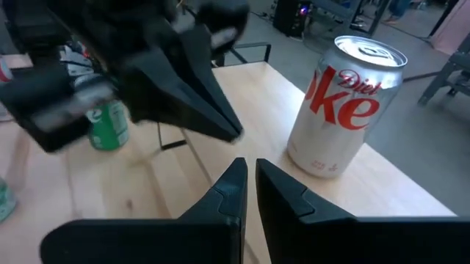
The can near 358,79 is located 11.7cm from the end effector's fingertips.
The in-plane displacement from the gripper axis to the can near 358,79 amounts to 7.9cm to the right and 3.0cm up.
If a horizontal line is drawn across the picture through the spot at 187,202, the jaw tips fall above it.
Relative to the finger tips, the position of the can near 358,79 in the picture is higher.
